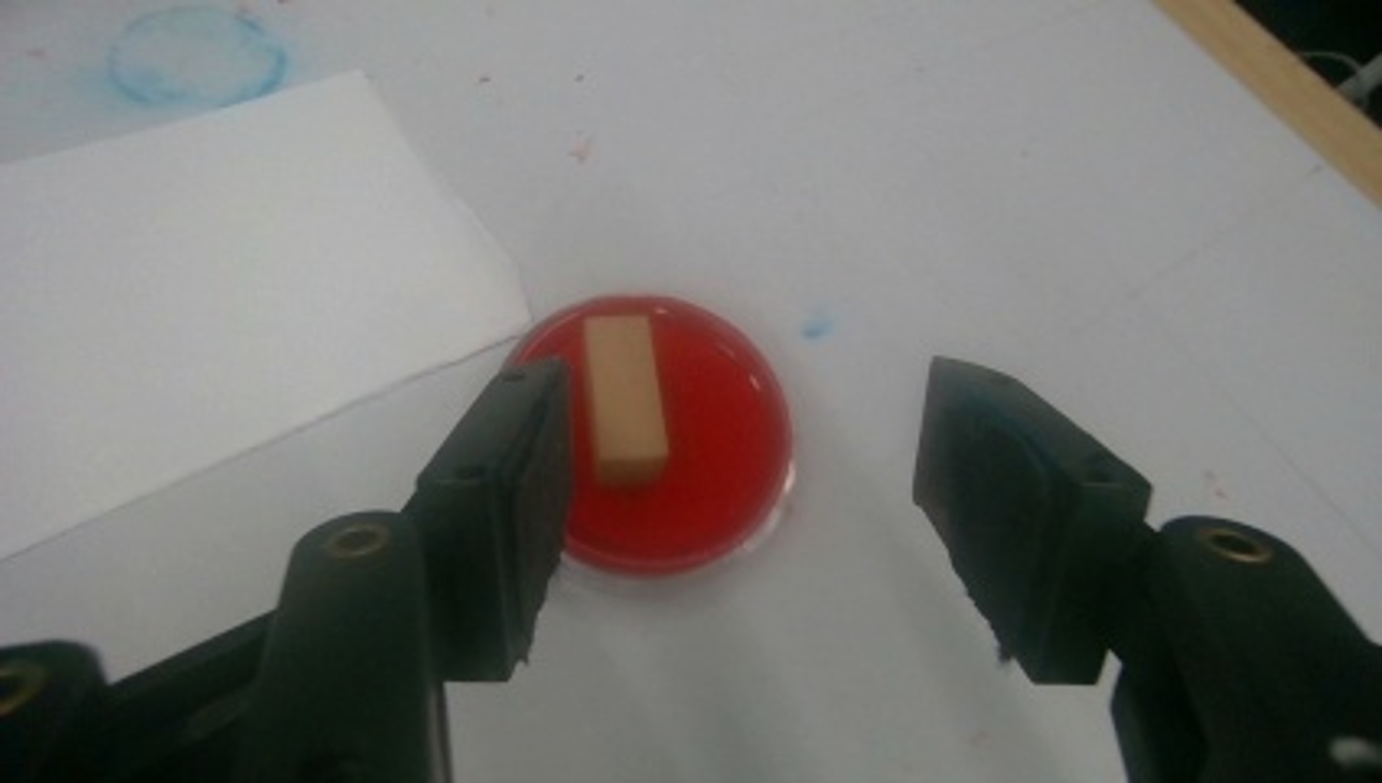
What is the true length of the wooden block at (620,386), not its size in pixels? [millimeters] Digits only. 38
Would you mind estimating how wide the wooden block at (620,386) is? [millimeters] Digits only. 17
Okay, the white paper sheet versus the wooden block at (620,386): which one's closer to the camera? wooden block
